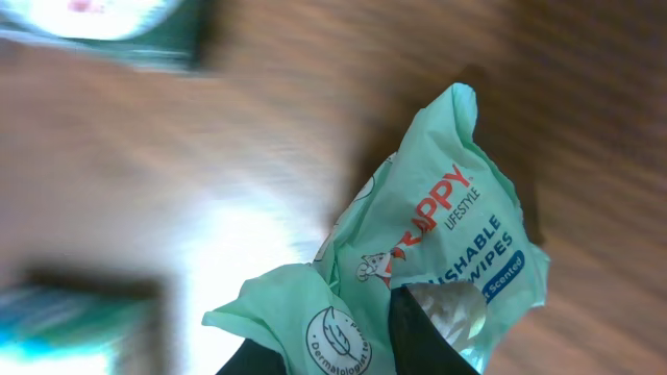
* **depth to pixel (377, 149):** 124 mm
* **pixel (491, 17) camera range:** 112 mm
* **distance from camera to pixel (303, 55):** 120 mm
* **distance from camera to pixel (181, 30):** 101 mm
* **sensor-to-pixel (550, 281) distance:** 127 mm
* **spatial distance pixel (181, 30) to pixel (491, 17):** 99 mm
